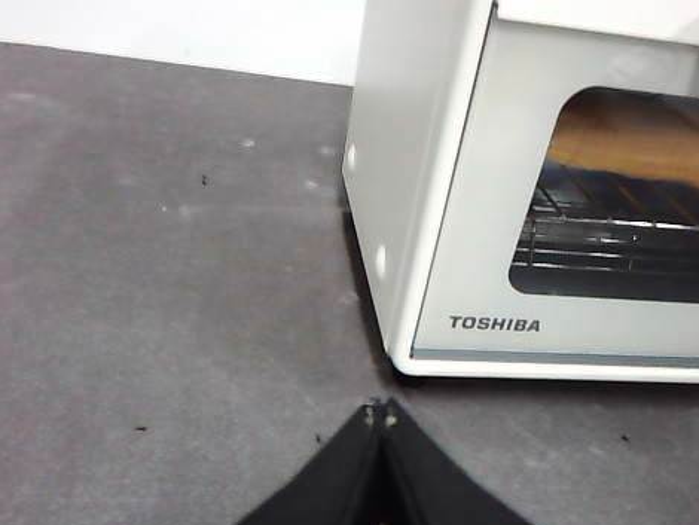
Q: Has the point at (159, 81) got more than 100 cm of space between it and the camera? Format: JSON
A: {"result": false}
Q: The point at (289, 200): how much farther than the point at (20, 522), in centimetres? Format: JSON
A: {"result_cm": 24.7}
Q: If you stretched a string from the point at (598, 487) straight to the point at (235, 37), how long would it be, in centimetres? Format: JSON
A: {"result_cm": 58.9}
Q: In this picture, how far from the camera is the point at (235, 37), in centimetres? Format: JSON
A: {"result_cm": 71.7}
Q: Using depth, how far is the point at (350, 171) from the point at (494, 57), in centimetres? Format: JSON
A: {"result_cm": 20.6}
